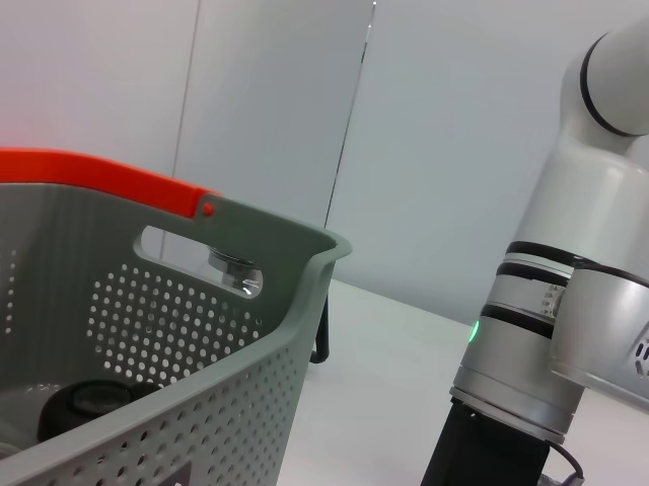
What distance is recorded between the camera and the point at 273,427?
1.138 ft

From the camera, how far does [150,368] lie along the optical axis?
1.536 ft

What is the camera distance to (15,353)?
1.539 ft

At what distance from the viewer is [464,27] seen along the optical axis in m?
0.868

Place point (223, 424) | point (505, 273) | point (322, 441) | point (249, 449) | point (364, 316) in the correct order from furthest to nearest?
point (364, 316) → point (322, 441) → point (505, 273) → point (249, 449) → point (223, 424)

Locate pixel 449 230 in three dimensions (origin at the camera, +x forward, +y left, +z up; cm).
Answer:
(92.9, -19.8, 2.5)

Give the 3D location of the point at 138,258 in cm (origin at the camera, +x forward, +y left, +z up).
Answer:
(46.3, 13.4, -0.9)

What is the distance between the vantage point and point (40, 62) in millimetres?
453

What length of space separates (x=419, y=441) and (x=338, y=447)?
81 millimetres

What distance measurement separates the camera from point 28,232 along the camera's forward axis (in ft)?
1.478

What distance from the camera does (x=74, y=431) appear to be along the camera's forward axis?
0.647 feet

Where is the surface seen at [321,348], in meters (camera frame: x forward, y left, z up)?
(0.612, -0.004, -0.101)

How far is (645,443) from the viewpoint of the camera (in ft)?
2.115

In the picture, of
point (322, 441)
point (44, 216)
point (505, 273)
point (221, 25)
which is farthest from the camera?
point (221, 25)

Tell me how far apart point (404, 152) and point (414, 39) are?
0.160m

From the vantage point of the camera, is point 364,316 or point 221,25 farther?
point 364,316

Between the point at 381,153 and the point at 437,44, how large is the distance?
0.173m

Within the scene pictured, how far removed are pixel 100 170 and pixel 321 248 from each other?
189mm

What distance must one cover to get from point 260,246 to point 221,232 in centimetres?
3.3

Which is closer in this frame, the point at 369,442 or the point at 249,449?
the point at 249,449

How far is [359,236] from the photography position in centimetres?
97.9

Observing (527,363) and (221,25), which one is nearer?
(527,363)

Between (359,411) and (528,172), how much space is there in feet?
1.550
